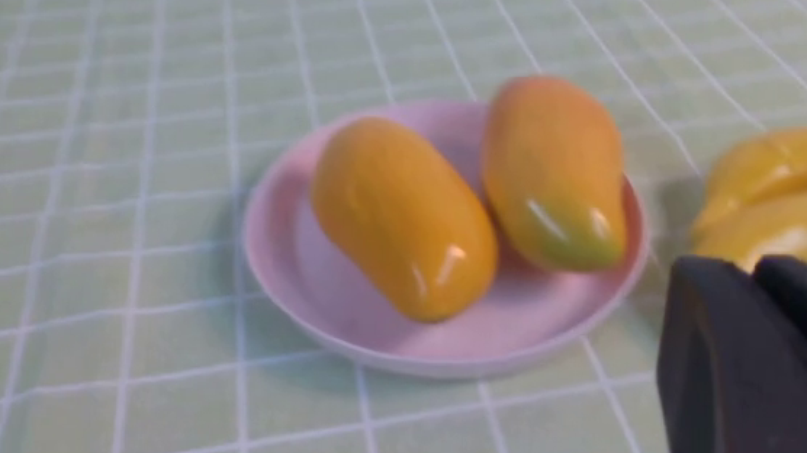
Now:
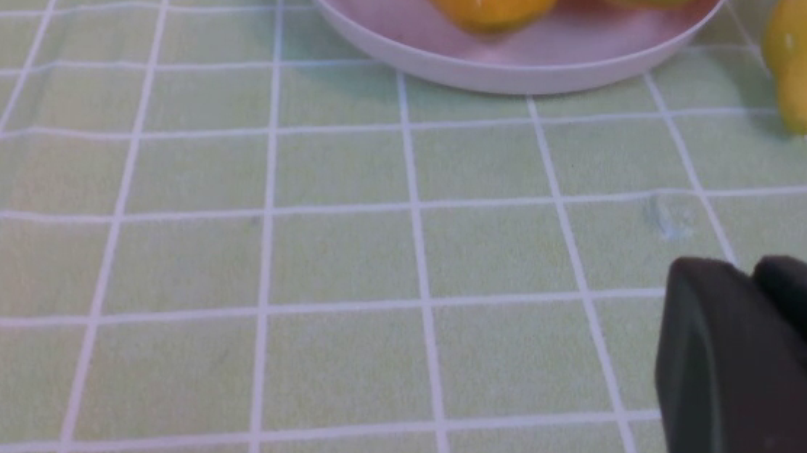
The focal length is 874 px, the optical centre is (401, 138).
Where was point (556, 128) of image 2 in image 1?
[508, 412]
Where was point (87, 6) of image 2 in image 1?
[58, 320]
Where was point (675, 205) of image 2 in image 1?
out of view
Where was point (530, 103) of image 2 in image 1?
[481, 386]
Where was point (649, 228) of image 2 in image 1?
out of view
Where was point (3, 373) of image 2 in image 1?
out of view
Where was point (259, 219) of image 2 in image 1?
out of view
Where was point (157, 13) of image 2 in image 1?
[125, 319]
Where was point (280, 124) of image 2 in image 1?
[250, 435]
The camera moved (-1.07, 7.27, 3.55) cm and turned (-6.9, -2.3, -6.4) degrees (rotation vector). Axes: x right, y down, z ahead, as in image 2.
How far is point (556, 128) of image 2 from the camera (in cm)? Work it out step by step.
In image 1: (508, 412)
Lens distortion: small
Without the rotation = (508, 412) rotated by (6.9, 2.3, 6.4) degrees = (515, 313)
Parallax in y = 313 − 128 = 185 px
Pixels from centre = 313 − 138 = 175 px
Depth = (focal length × move down − pixels from centre × move ahead) ÷ parallax = (874 × 7.27 − 175 × 3.55) ÷ 185 = (6353.98 − 621.25) ÷ 185 = 5732.73 ÷ 185 = 31.0 cm
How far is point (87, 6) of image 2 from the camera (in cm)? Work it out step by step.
In image 1: (58, 320)
Lens distortion: small
Without the rotation = (58, 320) rotated by (6.9, 2.3, 6.4) degrees = (91, 175)
Parallax in y = 175 − 6 = 169 px
Pixels from centre = 175 − 138 = 37 px
Depth = (focal length × move down − pixels from centre × move ahead) ÷ parallax = (874 × 7.27 − 37 × 3.55) ÷ 169 = (6353.98 − 131.35) ÷ 169 = 6222.63 ÷ 169 = 36.8 cm
